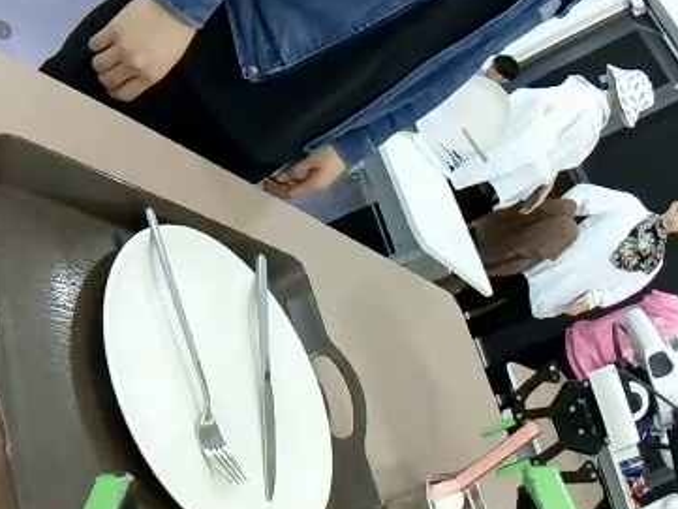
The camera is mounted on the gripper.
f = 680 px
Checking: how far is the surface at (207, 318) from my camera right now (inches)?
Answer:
20.2 in
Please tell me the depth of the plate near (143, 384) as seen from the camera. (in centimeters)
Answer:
41.1 cm
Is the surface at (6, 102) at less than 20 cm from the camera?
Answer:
no
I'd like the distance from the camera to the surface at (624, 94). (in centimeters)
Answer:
262.0 cm
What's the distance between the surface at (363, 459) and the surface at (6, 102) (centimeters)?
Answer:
43.6 cm
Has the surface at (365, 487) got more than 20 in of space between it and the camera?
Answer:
yes
